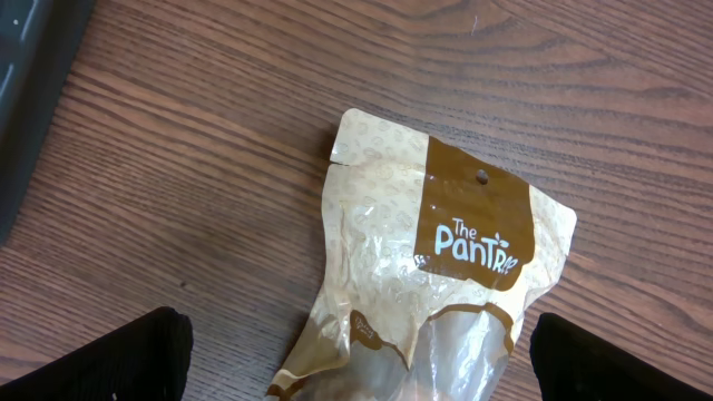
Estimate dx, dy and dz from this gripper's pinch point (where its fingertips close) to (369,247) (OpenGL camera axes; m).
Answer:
(0.006, 0.014, -0.059)

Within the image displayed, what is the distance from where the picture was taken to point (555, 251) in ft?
0.652

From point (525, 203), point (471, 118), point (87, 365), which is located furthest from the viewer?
point (471, 118)

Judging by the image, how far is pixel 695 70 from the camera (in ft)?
0.720

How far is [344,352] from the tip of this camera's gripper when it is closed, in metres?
0.106

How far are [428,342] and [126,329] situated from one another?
4.99 inches

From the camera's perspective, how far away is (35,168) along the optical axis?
0.204 meters

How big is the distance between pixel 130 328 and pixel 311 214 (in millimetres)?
135

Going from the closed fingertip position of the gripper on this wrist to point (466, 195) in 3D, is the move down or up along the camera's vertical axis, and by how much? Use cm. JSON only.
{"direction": "up", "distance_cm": 3.7}

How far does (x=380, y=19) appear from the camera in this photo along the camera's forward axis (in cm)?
21.2

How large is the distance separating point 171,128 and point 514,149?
20.1 cm

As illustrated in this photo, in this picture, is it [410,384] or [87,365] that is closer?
[87,365]

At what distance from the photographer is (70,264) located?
0.204 meters

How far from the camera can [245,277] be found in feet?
0.681

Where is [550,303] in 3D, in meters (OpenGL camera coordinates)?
(0.115, -0.061, -0.214)

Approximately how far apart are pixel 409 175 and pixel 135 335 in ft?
0.390

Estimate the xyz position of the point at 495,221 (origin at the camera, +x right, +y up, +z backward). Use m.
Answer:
(0.065, -0.009, -0.171)

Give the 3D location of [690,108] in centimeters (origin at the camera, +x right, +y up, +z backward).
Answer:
(20.3, 5.7, -21.9)

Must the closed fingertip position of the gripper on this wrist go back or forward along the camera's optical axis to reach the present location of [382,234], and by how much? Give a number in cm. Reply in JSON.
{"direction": "forward", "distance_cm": 5.8}

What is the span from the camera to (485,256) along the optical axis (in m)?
0.162

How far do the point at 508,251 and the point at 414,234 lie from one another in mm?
50

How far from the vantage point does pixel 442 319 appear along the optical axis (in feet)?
0.548

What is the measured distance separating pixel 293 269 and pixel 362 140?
8.9cm

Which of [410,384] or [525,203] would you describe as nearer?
[410,384]

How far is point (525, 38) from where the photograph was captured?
8.49 inches

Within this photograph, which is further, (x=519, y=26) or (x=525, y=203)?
(x=519, y=26)

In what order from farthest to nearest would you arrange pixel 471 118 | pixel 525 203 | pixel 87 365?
pixel 471 118 > pixel 525 203 > pixel 87 365
